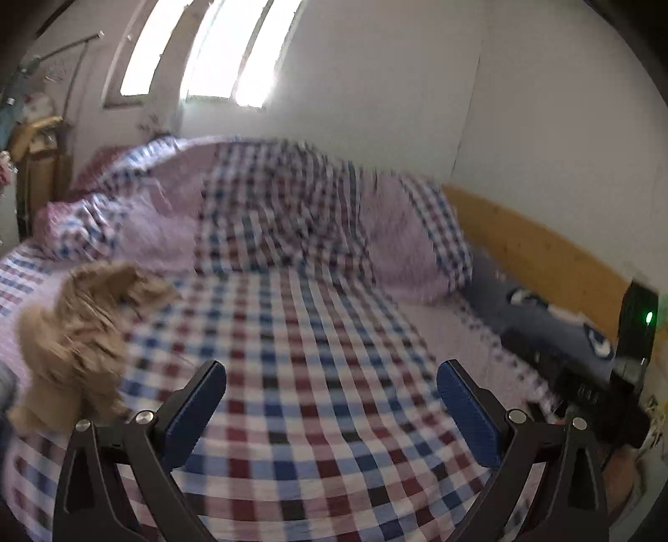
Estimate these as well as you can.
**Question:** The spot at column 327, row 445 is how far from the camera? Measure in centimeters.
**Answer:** Roughly 28.4 cm

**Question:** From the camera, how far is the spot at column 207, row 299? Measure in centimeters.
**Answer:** Roughly 47.9 cm

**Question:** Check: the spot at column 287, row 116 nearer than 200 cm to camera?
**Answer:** Yes

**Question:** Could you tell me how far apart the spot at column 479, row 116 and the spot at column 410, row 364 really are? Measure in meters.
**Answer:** Roughly 1.564 m

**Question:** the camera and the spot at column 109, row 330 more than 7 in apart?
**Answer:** Yes

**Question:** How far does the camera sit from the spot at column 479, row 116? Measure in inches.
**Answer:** Roughly 43.3 in

